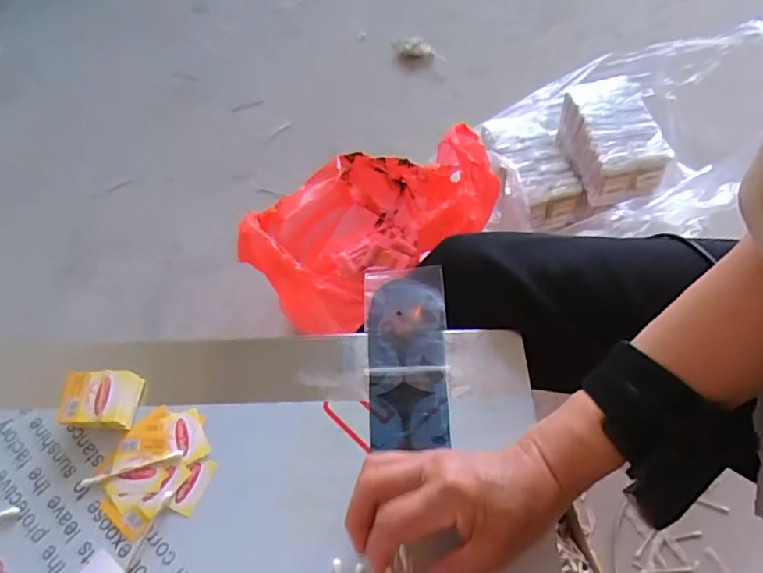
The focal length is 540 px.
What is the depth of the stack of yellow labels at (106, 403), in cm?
40.9
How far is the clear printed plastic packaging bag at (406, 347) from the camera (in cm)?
43.0
